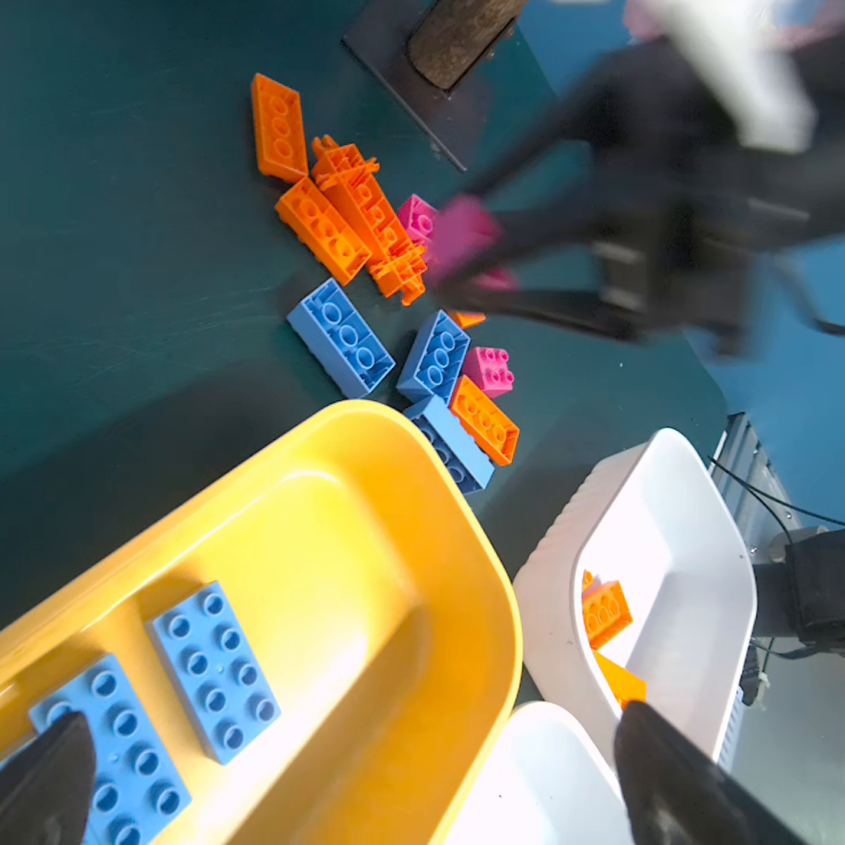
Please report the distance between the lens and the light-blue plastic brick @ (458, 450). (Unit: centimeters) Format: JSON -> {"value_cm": 33}
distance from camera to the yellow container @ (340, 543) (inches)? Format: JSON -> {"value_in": 11}
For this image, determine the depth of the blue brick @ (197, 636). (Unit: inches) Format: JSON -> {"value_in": 9}
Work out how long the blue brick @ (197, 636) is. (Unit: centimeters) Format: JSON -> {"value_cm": 6}
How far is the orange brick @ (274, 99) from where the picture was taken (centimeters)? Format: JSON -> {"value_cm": 34}
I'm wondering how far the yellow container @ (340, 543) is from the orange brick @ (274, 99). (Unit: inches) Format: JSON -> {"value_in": 11}
